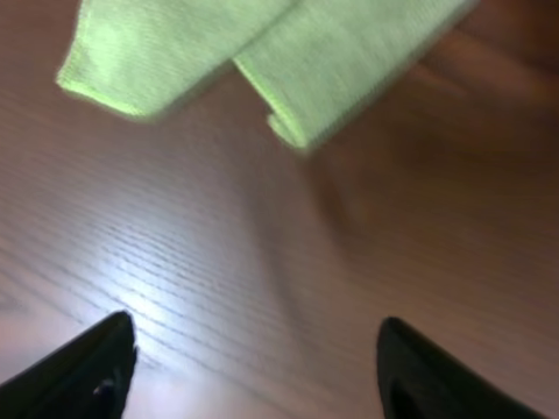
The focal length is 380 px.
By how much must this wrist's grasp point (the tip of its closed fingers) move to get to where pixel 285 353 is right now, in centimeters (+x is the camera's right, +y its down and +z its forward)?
(1.0, 3.7, 9.4)

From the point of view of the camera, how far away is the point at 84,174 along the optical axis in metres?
0.18

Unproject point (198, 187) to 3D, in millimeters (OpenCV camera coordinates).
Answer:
(-40, -11, 183)

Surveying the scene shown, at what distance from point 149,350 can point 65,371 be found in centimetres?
14.3

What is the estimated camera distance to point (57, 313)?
0.19m

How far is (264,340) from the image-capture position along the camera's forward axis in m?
0.19

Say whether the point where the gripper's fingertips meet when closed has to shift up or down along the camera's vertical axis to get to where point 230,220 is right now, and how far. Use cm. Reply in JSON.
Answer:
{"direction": "up", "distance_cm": 2.9}

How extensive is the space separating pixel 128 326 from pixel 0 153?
0.515ft

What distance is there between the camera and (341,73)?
174 mm

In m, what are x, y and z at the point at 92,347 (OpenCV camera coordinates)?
(-0.036, 0.027, 0.070)

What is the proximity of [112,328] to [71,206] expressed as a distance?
13.2 cm

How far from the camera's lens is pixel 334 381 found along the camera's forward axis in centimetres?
18.9

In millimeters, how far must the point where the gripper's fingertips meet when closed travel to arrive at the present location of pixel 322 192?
99

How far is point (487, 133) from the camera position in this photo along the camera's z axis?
174 mm

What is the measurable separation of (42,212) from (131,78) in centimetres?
8.4

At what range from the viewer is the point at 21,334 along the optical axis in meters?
0.20

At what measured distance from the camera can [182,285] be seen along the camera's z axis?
18.8 cm

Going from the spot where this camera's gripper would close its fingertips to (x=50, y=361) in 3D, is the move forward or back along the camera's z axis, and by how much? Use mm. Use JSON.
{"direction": "back", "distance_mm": 31}

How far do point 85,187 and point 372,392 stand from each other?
176mm

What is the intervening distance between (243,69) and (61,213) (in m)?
0.12

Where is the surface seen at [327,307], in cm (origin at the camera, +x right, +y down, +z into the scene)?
(2.3, 4.8, 18.5)

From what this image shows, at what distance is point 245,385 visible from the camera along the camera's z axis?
19.1 cm
